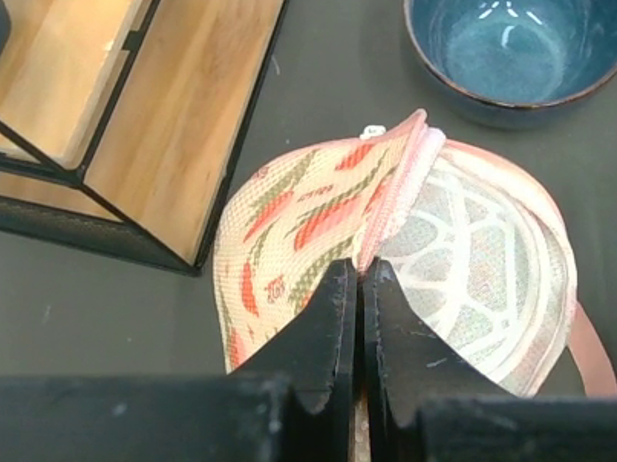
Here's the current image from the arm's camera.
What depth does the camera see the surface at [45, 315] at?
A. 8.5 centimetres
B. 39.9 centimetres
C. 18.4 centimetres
B
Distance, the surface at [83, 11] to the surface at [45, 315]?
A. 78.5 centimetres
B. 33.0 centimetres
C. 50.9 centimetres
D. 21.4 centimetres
D
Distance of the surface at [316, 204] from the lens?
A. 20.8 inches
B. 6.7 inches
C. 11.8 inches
B
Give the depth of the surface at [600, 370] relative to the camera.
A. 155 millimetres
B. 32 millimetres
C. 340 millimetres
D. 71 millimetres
C
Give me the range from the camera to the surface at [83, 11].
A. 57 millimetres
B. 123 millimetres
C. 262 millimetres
C
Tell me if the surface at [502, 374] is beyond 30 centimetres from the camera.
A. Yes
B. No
B
